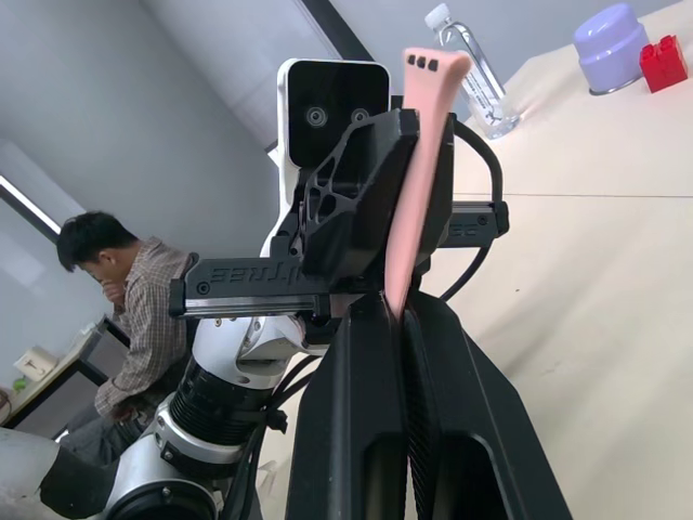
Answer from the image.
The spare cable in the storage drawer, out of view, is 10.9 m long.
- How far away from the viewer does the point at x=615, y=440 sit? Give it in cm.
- 21.4 centimeters
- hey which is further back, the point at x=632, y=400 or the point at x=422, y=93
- the point at x=632, y=400
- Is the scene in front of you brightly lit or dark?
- Brightly lit
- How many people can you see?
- Just one person
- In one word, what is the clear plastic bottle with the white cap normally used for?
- Drinking
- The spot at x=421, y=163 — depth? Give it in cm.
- 7.3 centimeters
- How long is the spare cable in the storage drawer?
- The spare cable is 10.9 m long.
